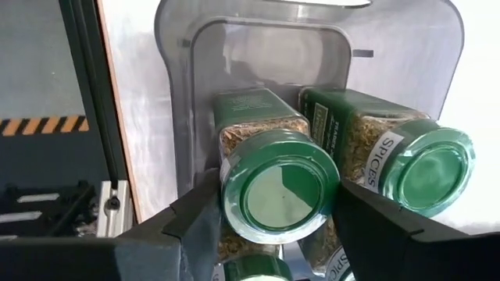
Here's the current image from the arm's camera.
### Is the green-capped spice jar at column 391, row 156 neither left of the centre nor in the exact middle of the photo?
yes

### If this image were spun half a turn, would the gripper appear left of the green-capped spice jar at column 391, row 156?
no

